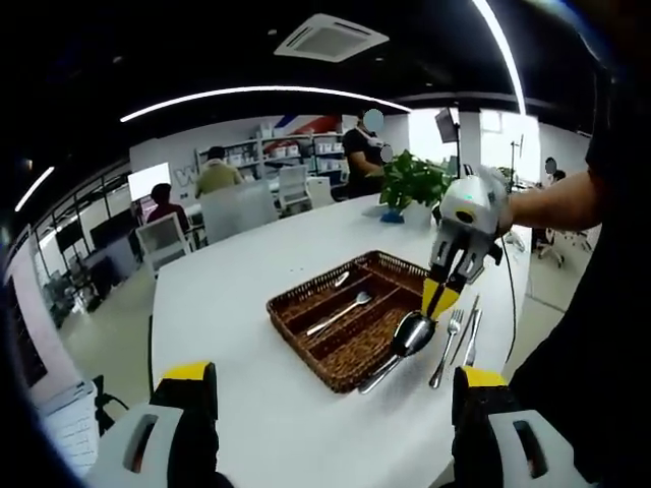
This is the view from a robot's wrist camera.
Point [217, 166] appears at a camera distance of 1.90 m.
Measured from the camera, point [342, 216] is 1.14 m away.
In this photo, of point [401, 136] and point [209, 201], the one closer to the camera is point [209, 201].
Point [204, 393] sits 0.07 m from the camera.
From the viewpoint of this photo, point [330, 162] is 5.48 m away.
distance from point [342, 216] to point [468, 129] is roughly 5.43 m
